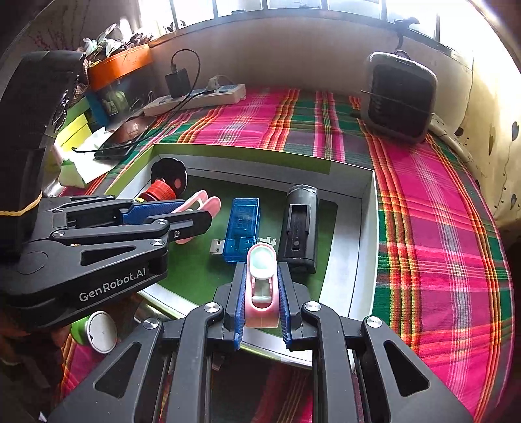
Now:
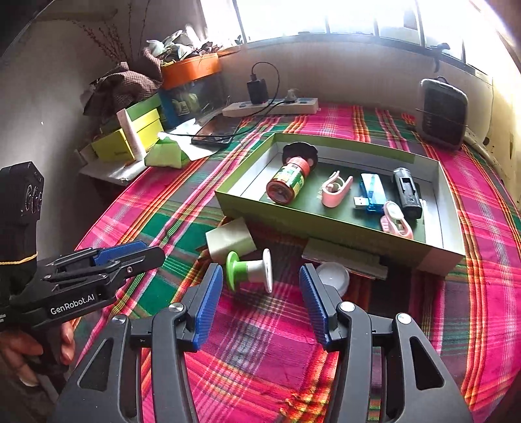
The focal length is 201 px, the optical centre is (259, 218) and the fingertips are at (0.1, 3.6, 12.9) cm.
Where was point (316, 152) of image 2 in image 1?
[185, 169]
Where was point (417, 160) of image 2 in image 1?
[335, 170]
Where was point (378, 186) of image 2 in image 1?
[252, 220]
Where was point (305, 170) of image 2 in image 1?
[162, 197]
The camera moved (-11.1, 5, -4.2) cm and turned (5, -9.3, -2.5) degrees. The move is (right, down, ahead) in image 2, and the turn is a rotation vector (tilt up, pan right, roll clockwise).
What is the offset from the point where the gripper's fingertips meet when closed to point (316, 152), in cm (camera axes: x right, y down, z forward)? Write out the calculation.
Match in image 1: (185, 169)
Lens distortion: too large to triangulate
Depth by eye ≈ 23.5 cm
Right of the camera ≈ 7.3 cm
Down from the camera ≈ -8.3 cm
Offset = (right, down, depth) - fingertips = (7.3, -8.3, 23.5) - (0.1, 3.6, 12.9) = (7.2, -11.9, 10.6) cm
Between the fingers? no
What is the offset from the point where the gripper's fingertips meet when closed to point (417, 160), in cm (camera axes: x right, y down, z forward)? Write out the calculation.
Match in image 1: (335, 170)
Lens distortion: too large to triangulate
Depth by eye ≈ 18.9 cm
Right of the camera ≈ 20.2 cm
Down from the camera ≈ -7.4 cm
Offset = (right, down, depth) - fingertips = (20.2, -7.4, 18.9) - (0.1, 3.6, 12.9) = (20.1, -11.0, 6.0) cm
Between the fingers? no
